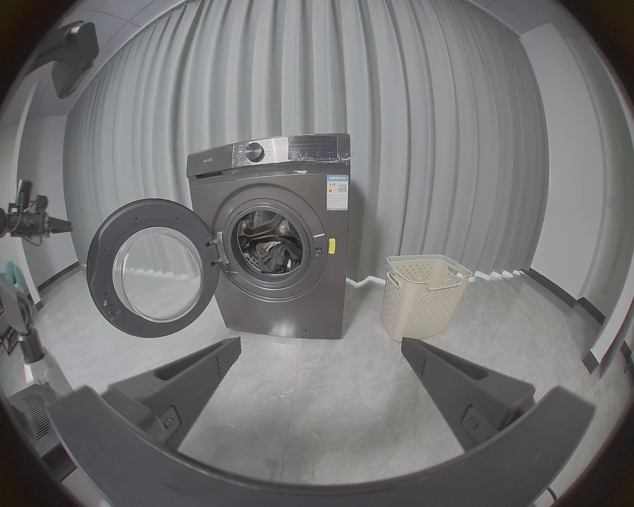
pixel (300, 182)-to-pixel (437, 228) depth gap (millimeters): 557
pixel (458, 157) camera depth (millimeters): 860
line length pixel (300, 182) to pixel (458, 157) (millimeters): 1157
